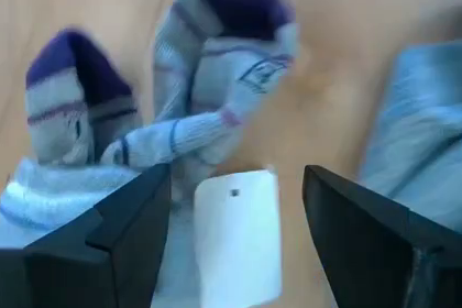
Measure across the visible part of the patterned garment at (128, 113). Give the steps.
True size: about 7.1 cm
Edges: (26, 76), (231, 152)
Size in pixels = sqrt((231 - 26)^2 + (152 - 76)^2) = 219 px
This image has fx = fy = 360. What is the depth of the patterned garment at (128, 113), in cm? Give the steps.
Depth = focal length * true size / size in pixels = 360 * 7.1 / 219 = 11.7 cm
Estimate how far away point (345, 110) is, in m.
0.15
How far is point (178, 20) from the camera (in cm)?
12.0
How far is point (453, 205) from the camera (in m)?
0.12
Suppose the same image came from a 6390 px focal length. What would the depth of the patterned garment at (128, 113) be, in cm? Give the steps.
Depth = focal length * true size / size in pixels = 6390 * 7.1 / 219 = 207.2 cm
